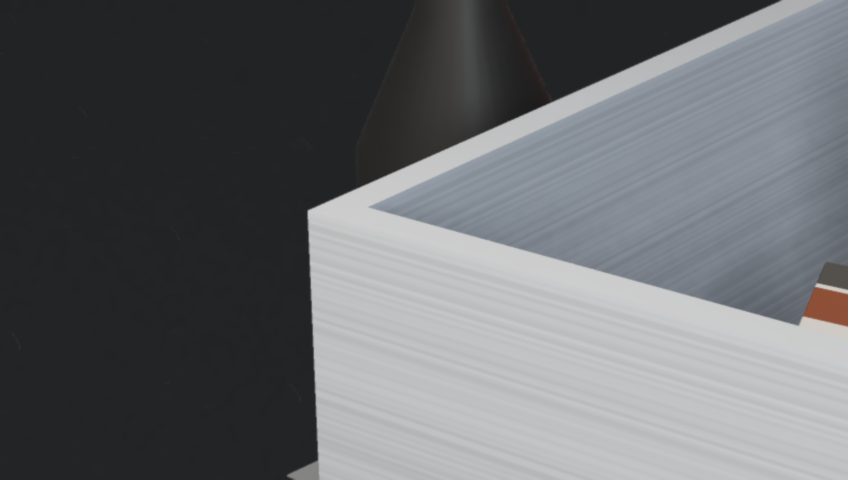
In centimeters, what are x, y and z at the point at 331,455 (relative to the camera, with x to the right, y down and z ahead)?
(-2.8, 6.5, 77.8)

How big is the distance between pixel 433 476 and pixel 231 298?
87.75 inches

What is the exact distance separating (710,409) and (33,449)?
2.003 metres

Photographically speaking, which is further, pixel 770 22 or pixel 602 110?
pixel 770 22

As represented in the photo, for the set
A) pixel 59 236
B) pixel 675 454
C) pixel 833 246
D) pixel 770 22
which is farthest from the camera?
pixel 59 236

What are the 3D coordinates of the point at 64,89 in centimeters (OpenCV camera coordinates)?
(-51.8, -21.7, 369.9)

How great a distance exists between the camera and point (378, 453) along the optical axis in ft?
2.507

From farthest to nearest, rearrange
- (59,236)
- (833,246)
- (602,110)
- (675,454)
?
(59,236), (833,246), (602,110), (675,454)

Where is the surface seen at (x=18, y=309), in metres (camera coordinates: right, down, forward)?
(-0.467, 0.080, 2.954)

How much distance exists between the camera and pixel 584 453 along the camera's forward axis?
0.711m

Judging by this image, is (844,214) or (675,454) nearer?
(675,454)

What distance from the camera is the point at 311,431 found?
2.640 m

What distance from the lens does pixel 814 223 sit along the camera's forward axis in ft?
3.181

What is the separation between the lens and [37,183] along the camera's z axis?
131.48 inches

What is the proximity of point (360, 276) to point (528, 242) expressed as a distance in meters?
0.093

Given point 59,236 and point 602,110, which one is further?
point 59,236

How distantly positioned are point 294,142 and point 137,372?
745 millimetres

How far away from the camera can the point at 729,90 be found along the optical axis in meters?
0.900

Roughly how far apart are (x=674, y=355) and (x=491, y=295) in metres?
0.061

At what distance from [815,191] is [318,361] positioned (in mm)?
271

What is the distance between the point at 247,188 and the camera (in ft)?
10.841

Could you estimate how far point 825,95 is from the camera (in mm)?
954

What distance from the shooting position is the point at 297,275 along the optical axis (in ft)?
9.939
